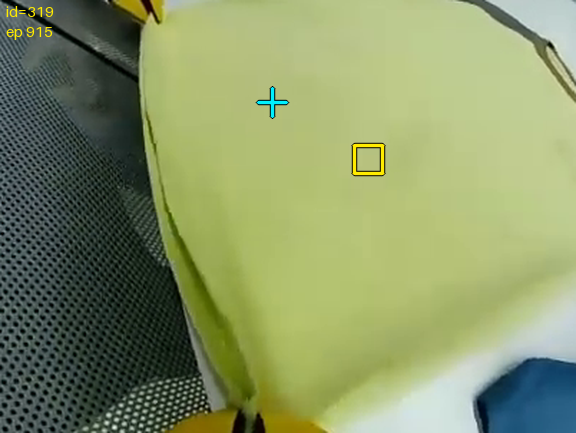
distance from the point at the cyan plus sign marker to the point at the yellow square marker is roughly 6.0cm
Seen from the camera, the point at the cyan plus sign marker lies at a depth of 15.8cm.
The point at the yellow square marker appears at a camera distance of 14.1cm.
